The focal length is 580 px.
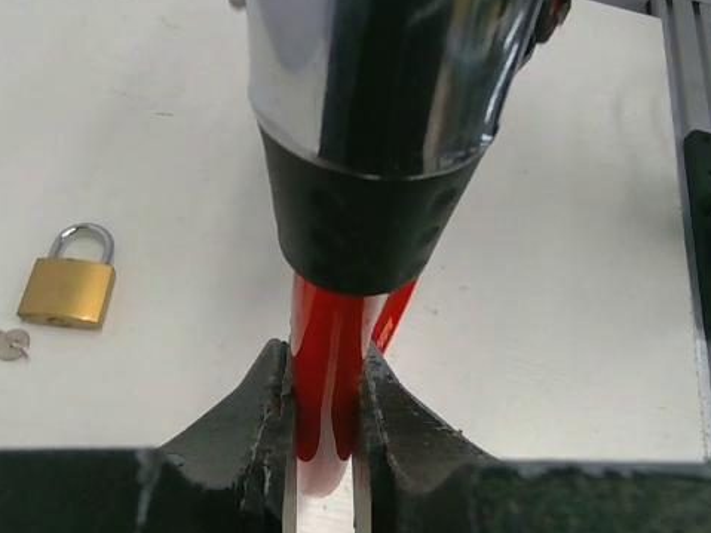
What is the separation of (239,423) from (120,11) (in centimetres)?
50.5

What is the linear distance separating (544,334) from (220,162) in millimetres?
259

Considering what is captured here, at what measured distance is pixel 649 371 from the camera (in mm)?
395

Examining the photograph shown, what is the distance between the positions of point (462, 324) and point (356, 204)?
0.329m

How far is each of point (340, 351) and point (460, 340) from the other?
0.962 feet

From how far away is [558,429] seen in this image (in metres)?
0.363

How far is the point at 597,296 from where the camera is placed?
0.419m

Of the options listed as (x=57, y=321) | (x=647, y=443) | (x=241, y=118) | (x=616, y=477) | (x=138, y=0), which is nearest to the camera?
(x=616, y=477)

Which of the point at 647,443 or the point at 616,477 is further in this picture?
the point at 647,443

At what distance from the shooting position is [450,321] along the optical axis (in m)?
0.390

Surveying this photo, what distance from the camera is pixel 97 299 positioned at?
0.342 meters

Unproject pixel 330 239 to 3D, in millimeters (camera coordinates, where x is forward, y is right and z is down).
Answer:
(78, -3, -4)

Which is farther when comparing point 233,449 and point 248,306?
point 248,306

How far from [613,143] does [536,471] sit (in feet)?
1.724

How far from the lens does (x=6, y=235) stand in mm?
368

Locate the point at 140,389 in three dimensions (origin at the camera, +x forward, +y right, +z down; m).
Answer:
(0.332, -0.126, 0.072)

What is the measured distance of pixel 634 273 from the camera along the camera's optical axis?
43.5 centimetres

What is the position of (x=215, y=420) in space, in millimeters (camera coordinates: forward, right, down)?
(90, -22, 24)

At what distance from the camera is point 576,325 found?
0.404 metres

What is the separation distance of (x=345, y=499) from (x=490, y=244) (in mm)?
208

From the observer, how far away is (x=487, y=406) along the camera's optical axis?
0.363 metres

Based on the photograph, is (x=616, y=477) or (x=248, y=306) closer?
(x=616, y=477)

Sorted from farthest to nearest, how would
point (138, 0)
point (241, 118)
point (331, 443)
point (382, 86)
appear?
point (138, 0)
point (241, 118)
point (331, 443)
point (382, 86)
